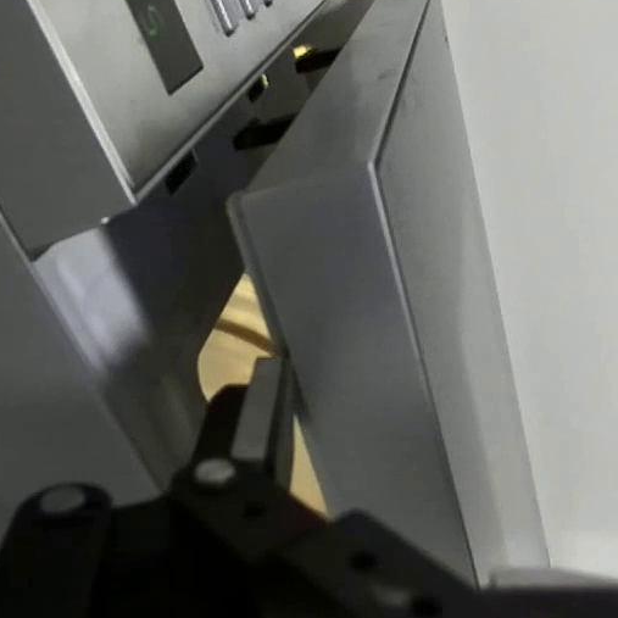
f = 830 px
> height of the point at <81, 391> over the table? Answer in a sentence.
It's 254 mm up.
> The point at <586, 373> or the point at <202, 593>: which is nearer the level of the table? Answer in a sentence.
The point at <586, 373> is lower.
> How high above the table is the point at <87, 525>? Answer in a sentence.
Its height is 305 mm.
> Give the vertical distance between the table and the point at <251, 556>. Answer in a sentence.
Its height is 310 mm.
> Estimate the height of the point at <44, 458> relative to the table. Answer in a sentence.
Its height is 254 mm.
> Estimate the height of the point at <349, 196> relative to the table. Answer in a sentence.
It's 239 mm up.
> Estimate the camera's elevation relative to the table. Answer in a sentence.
The camera is at 379 mm.
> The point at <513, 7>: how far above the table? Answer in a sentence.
It's 0 mm up.
